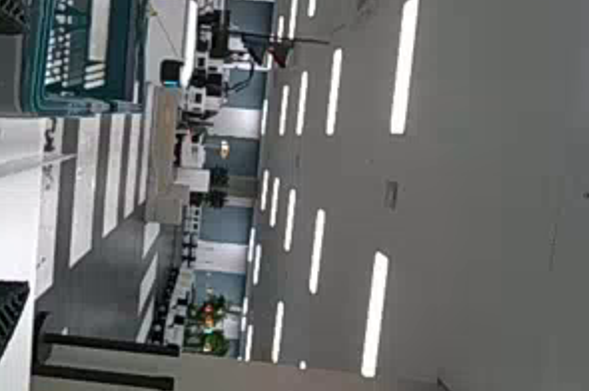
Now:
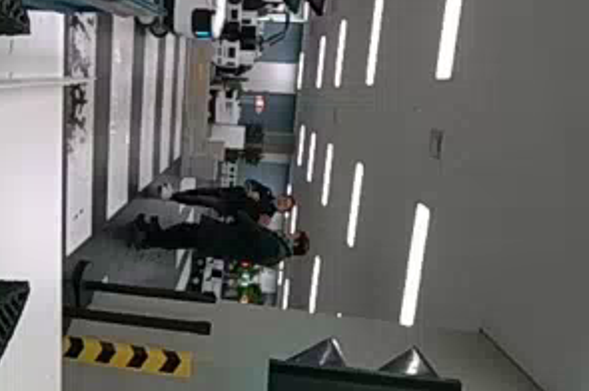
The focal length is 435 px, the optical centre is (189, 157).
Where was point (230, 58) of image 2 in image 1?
[196, 104]
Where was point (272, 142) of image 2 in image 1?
[236, 186]
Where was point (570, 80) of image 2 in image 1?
[507, 142]
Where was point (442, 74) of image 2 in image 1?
[396, 129]
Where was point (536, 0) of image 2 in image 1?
[475, 68]
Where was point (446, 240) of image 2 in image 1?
[403, 289]
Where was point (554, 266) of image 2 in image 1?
[502, 317]
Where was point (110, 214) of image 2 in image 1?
[73, 262]
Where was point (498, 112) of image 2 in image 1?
[446, 168]
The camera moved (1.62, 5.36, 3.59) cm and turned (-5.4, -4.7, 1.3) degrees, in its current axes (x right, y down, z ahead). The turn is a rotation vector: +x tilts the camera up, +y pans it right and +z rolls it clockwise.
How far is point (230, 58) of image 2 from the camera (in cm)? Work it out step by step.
Same point in image 1: (196, 104)
Lens distortion: small
With the camera's turn undone = (196, 104) rotated by (5.4, 4.7, -1.3) degrees = (231, 61)
Shift in y = 61 - 58 = 3 px, too small to triangulate
Depth ≈ 931.2 cm
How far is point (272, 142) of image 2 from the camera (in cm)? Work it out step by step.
Same point in image 1: (236, 186)
Lens distortion: small
With the camera's turn undone = (236, 186) rotated by (5.4, 4.7, -1.3) degrees = (273, 144)
Shift in y = 144 - 142 = 2 px, too small to triangulate
Depth ≈ 1192.0 cm
